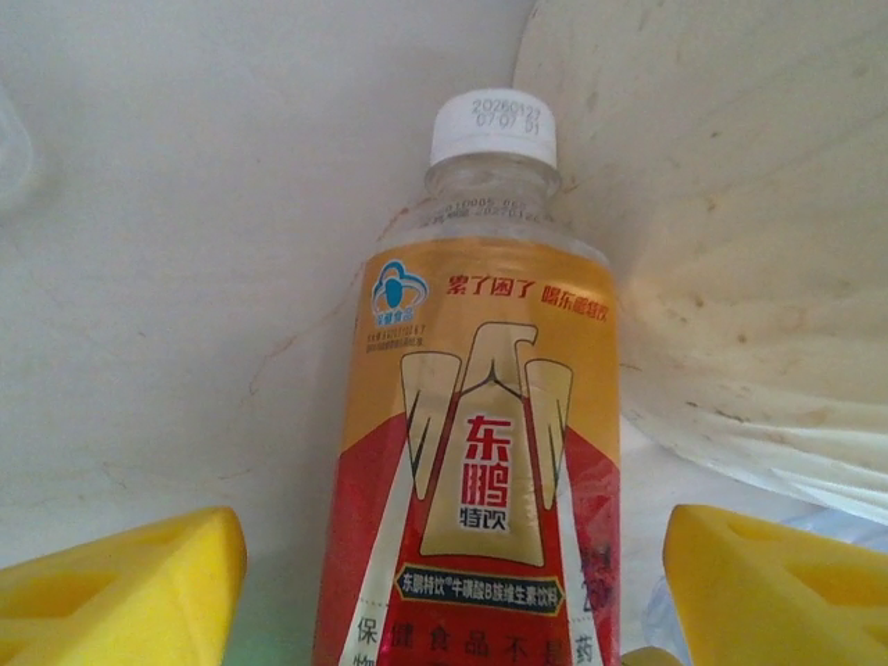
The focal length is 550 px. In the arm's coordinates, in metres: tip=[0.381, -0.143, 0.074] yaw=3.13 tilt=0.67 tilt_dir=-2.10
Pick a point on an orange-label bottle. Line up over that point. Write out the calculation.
Orange-label bottle: at (479, 457)
Spot straight below the gripper: (453, 535)
Offset right in the picture ≈ 0.004 m
Offset up in the picture ≈ 0.014 m
Picture right, in the arm's axes = (cos(yaw), sin(yaw)) = (cos(3.13), sin(3.13)) = (-1.000, 0.012)
Picture up, in the arm's axes = (-sin(yaw), cos(yaw)) = (-0.012, -1.000)
Move = offset right * picture right + offset up * picture up = 0.004 * (-1.000, 0.012) + 0.014 * (-0.012, -1.000) = (-0.004, -0.014) m
New position = tip + move = (0.381, -0.143) + (-0.004, -0.014) = (0.377, -0.157) m
Distance to move = sqrt((-0.004)^2 + (-0.014)^2) = 0.015 m
Lined up before the move (within 0.02 m)? 0.015 < 0.02, so yes
